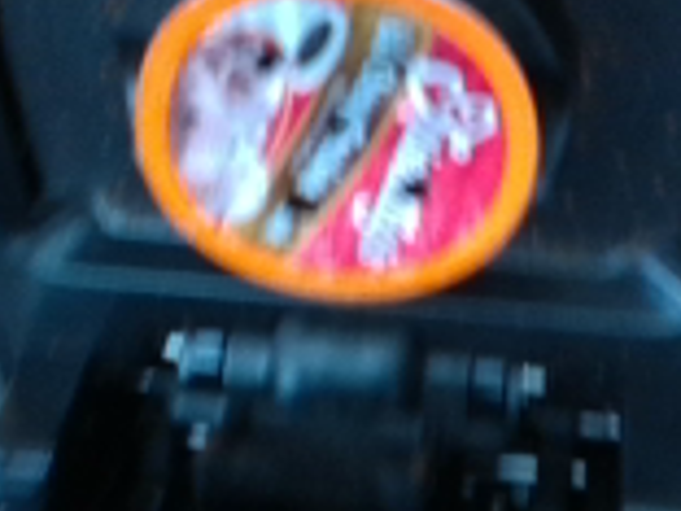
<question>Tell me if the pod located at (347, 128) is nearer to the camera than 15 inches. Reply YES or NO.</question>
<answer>YES</answer>
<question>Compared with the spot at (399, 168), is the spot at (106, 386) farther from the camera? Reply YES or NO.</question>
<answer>YES</answer>
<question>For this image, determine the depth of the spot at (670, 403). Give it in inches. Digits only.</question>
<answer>8</answer>
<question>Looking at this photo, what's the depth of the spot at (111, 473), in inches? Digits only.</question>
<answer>9</answer>
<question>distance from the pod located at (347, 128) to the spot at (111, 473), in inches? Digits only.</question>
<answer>3</answer>
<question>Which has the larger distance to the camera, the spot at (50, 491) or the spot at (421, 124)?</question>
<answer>spot at (50, 491)</answer>
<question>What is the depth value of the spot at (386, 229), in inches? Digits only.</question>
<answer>7</answer>
